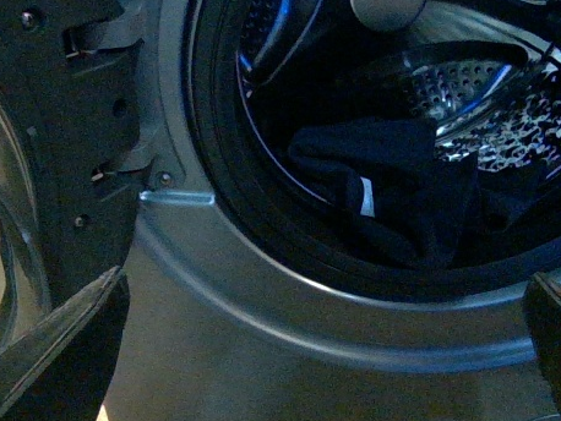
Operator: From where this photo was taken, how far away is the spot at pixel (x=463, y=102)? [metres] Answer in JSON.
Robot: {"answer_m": 0.78}
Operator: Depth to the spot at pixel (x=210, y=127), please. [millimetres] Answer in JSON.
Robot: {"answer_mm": 341}
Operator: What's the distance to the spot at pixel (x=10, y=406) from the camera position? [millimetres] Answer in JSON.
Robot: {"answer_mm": 64}
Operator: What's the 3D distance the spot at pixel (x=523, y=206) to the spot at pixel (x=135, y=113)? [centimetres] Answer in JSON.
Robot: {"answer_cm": 31}
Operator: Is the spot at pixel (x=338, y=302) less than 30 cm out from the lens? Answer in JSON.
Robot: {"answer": false}
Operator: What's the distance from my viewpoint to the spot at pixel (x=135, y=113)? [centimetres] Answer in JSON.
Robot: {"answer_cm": 31}
